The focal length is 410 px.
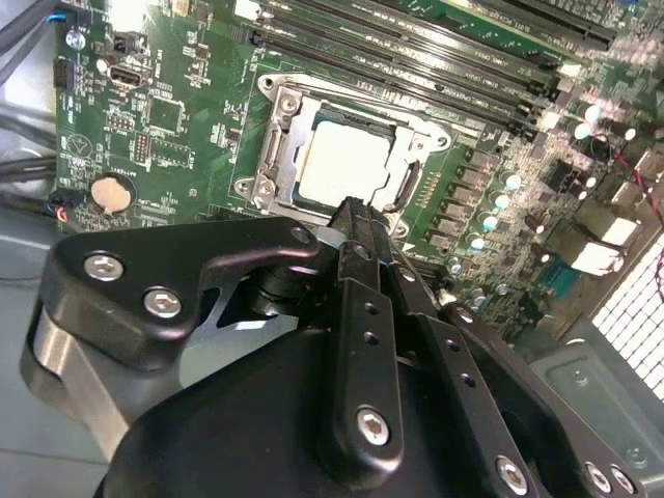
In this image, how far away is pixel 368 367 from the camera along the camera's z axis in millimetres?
73

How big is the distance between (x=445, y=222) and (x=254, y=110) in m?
0.12

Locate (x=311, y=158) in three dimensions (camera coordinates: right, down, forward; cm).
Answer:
(-0.9, -4.5, 21.0)

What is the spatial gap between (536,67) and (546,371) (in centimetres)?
16.2

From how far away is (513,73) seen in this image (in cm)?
19.8

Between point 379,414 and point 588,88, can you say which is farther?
point 588,88

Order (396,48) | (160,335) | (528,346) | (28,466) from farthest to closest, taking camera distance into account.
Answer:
(528,346)
(396,48)
(28,466)
(160,335)

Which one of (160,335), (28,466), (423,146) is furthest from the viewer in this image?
(423,146)

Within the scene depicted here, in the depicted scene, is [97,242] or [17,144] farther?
[17,144]

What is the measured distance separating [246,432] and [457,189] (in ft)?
0.64

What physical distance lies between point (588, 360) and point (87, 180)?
0.29 meters

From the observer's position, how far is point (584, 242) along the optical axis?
22.3cm

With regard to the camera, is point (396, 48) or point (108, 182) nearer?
point (396, 48)

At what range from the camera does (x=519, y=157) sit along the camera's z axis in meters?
0.22

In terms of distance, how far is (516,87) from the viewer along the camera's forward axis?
0.20 m

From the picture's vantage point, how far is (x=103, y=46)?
18.7 centimetres

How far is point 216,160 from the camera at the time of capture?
217 millimetres

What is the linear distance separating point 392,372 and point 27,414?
151 millimetres

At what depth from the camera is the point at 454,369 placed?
0.274ft

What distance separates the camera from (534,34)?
19.3cm

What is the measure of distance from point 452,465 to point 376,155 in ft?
0.54

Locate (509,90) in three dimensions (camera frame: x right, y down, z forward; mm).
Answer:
(89, -78, 203)

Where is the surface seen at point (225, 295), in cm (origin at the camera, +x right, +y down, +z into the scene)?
(-2.4, 1.1, 9.4)
